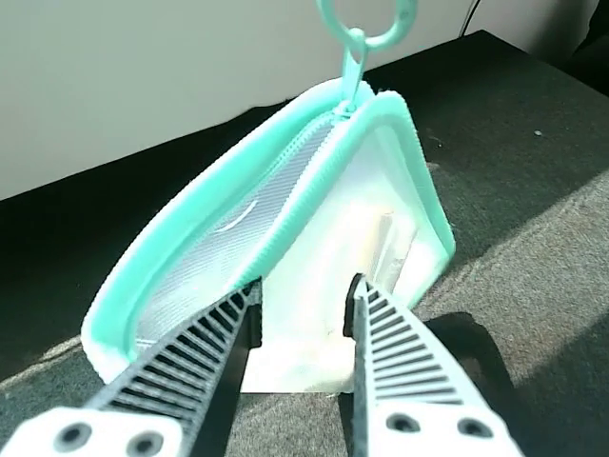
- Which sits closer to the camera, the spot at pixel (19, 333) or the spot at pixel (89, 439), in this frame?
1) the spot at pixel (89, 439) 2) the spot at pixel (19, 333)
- 1
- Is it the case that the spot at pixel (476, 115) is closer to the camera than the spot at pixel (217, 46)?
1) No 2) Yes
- 1
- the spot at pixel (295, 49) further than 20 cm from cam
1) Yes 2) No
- 1
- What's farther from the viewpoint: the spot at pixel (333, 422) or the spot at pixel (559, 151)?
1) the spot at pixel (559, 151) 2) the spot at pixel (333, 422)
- 1
